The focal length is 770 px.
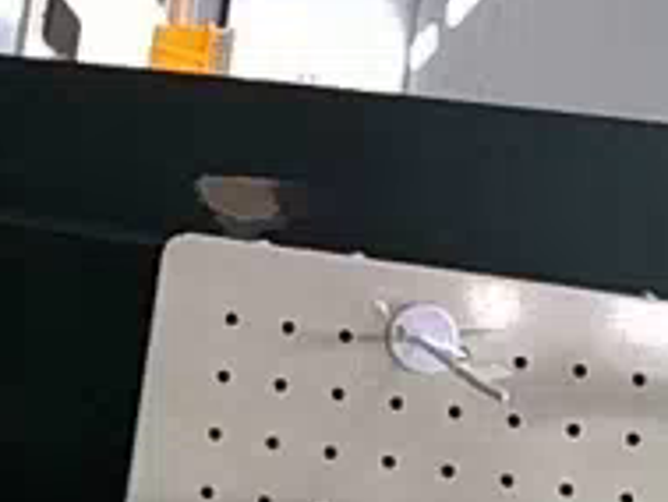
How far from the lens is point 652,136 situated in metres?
0.493

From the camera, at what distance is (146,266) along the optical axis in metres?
0.497

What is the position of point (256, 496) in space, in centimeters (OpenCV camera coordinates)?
(-4.1, 12.3, 39.3)

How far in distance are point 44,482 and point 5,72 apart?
10.93 inches

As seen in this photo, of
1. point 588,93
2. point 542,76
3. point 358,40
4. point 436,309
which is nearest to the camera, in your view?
point 436,309

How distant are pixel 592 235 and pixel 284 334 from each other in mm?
211

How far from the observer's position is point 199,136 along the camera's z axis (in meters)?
0.492

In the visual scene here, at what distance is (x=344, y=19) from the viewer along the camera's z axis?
673.4cm

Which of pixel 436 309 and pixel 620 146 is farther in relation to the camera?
pixel 620 146

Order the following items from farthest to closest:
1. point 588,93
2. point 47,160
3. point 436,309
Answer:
point 588,93
point 47,160
point 436,309

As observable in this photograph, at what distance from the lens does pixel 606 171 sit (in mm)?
492

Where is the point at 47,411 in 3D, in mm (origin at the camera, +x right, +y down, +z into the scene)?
(-191, 108, 496)

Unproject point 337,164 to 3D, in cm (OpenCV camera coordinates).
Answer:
(0.1, -5.6, 49.3)

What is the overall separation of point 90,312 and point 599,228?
0.324 metres

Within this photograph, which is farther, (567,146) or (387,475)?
(567,146)

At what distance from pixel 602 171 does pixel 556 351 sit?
0.140 metres

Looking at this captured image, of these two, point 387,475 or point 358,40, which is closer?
point 387,475

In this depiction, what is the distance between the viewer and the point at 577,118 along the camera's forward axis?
0.496 metres

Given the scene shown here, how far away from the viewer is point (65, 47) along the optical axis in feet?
3.560

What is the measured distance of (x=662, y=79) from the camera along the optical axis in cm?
337.4

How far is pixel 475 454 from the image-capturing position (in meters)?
0.403

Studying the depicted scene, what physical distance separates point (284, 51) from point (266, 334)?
259.34 inches

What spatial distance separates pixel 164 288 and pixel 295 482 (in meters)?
0.117
